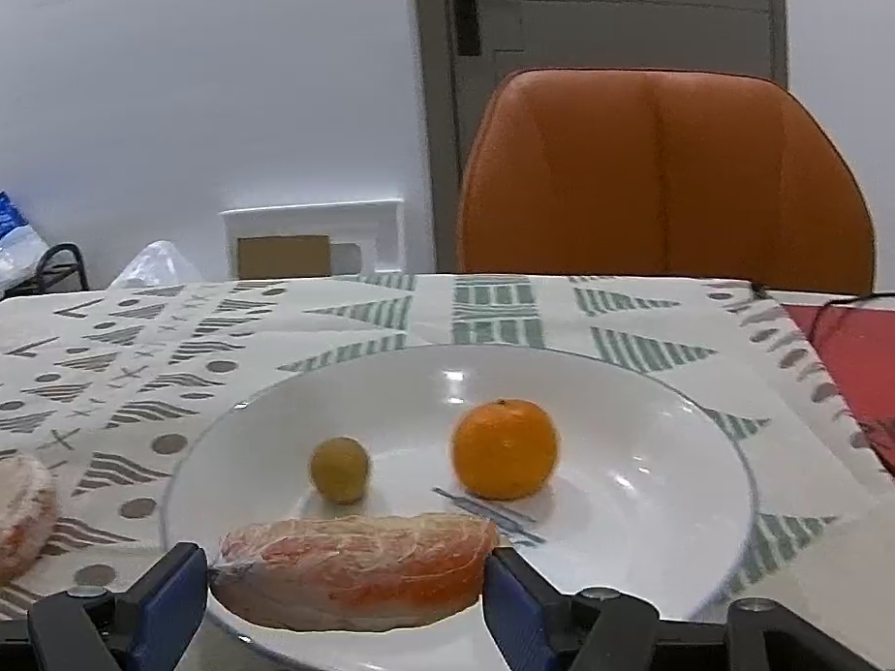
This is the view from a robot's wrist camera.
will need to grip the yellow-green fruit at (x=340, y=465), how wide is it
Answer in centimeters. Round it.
2 cm
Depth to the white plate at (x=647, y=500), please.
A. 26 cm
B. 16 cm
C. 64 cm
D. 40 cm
A
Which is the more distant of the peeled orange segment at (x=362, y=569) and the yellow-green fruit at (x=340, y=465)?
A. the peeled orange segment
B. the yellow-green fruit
B
